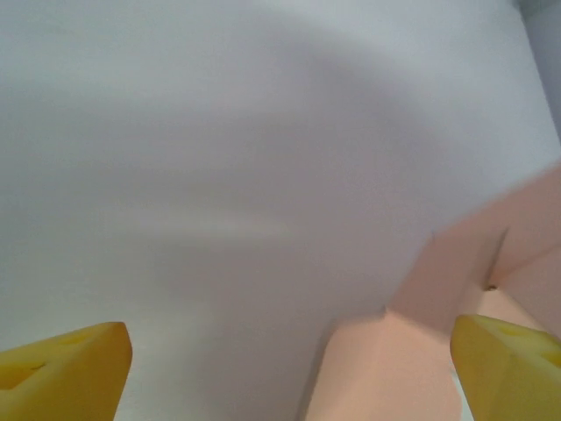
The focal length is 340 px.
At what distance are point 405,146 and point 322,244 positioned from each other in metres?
0.141

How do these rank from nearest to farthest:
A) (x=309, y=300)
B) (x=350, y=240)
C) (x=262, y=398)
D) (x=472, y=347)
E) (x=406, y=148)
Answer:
1. (x=472, y=347)
2. (x=262, y=398)
3. (x=309, y=300)
4. (x=350, y=240)
5. (x=406, y=148)

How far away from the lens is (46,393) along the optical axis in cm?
6.4

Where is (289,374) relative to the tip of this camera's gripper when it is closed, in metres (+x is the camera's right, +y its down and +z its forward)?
(0.004, 0.052, 0.089)

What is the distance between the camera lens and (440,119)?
0.350 meters

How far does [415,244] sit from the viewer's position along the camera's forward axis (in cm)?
27.5

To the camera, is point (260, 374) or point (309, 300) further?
point (309, 300)

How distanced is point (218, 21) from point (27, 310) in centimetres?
18.1

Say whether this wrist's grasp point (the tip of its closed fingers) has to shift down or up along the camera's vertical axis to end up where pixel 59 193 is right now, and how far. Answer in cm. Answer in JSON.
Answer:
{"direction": "up", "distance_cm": 4.1}

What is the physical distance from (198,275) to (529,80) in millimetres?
668

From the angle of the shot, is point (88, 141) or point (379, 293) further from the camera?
point (379, 293)

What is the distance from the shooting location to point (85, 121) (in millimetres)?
150

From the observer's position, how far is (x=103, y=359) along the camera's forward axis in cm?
8.3

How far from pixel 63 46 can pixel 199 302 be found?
130mm

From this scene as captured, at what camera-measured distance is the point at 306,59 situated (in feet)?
0.809

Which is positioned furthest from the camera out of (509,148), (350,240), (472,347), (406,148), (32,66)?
(509,148)

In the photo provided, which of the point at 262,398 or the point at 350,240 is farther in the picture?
the point at 350,240

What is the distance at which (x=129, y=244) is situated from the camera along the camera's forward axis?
150mm

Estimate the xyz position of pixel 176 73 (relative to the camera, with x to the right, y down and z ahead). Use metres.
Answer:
(-0.054, -0.073, 0.182)

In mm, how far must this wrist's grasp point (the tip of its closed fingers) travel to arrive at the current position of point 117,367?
45

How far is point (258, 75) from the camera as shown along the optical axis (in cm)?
21.6

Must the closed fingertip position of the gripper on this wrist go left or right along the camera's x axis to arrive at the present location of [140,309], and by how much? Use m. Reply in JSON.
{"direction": "left", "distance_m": 0.061}

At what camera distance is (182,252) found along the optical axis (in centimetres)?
16.3

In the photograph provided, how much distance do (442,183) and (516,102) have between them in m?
0.311

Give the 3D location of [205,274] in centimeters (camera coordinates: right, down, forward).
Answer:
(-3.5, 3.1, 16.7)

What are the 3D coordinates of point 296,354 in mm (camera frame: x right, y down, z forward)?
(10, 79, 187)

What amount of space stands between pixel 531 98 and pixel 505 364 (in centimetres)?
65.2
